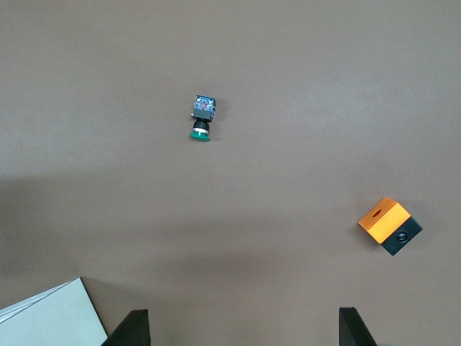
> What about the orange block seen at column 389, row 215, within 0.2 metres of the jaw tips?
No.
